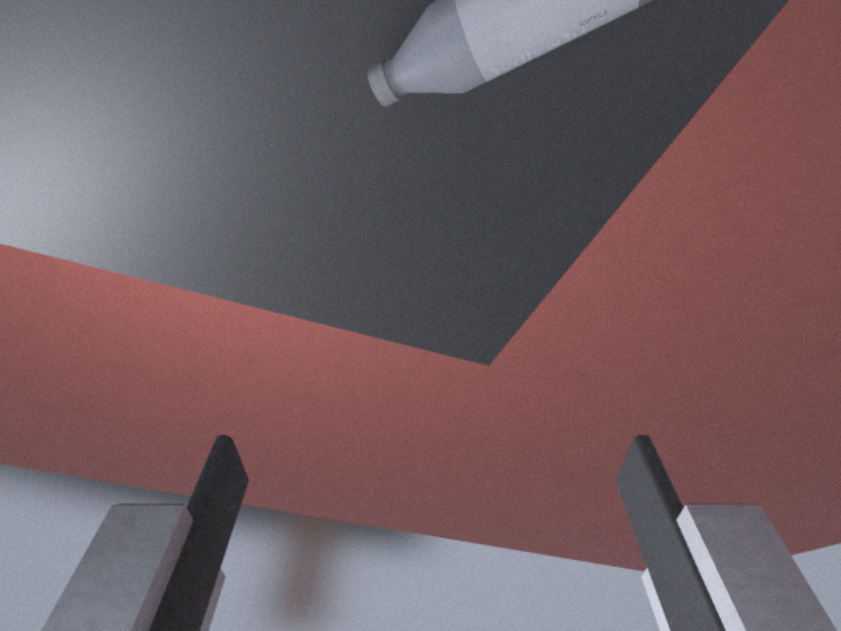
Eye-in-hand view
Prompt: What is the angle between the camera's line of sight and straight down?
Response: 50 degrees

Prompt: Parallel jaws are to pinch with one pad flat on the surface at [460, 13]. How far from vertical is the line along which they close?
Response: 48 degrees

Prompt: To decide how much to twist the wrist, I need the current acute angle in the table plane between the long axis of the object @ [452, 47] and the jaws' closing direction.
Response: 28 degrees

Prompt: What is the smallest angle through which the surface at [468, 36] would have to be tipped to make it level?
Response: 21 degrees

